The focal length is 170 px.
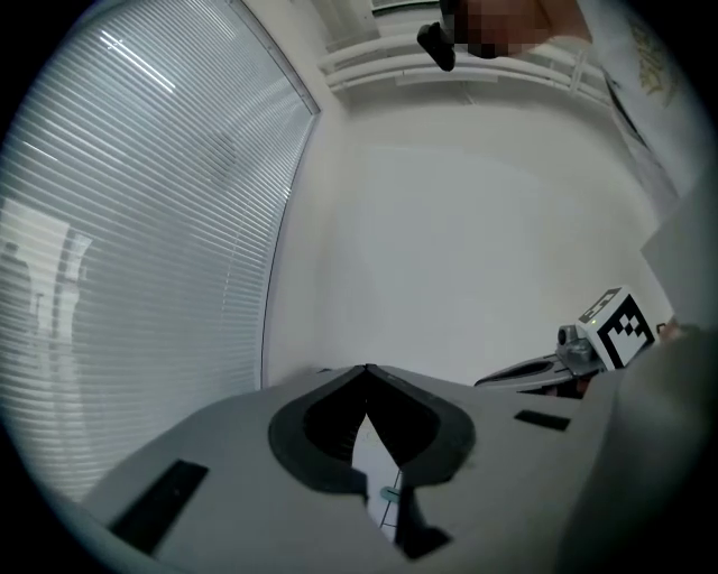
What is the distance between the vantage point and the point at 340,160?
97.6 centimetres

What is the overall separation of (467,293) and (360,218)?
0.618m

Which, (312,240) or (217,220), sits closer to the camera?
(217,220)

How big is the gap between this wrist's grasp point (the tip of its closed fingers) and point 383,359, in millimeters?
635

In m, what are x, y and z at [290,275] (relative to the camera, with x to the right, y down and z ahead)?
(-0.292, -0.044, 0.674)

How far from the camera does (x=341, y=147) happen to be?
1.003 m

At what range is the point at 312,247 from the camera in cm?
80.8

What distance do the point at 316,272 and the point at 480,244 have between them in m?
0.781

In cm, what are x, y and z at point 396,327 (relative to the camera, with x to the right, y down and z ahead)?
(15.3, 17.8, 69.0)

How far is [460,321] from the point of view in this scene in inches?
24.26

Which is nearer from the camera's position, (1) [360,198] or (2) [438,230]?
(2) [438,230]

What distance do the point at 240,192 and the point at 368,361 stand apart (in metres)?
0.823

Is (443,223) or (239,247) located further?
(443,223)

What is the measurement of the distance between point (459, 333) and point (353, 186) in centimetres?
92.5

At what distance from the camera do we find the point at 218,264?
1.385 feet

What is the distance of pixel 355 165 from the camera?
0.929 meters

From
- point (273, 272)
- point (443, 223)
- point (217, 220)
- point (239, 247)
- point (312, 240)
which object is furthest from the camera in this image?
point (312, 240)

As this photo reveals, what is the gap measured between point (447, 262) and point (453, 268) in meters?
0.037

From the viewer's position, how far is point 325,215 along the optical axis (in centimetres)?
90.5

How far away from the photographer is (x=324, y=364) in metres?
0.757

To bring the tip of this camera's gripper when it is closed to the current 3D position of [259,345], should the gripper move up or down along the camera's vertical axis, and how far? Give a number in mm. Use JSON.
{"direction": "down", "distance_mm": 167}

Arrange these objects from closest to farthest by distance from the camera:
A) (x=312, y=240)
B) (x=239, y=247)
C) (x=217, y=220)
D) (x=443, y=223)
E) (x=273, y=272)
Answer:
(x=217, y=220), (x=239, y=247), (x=273, y=272), (x=443, y=223), (x=312, y=240)

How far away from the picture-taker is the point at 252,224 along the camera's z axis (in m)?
0.529

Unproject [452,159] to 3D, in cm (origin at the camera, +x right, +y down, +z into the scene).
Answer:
(51.1, -69.9, 74.0)

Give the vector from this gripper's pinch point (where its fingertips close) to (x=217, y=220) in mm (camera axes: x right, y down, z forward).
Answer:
(-444, -253, 296)

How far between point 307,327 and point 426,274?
1.949 feet

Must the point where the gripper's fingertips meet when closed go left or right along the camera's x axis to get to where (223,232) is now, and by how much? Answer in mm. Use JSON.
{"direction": "left", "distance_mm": 432}
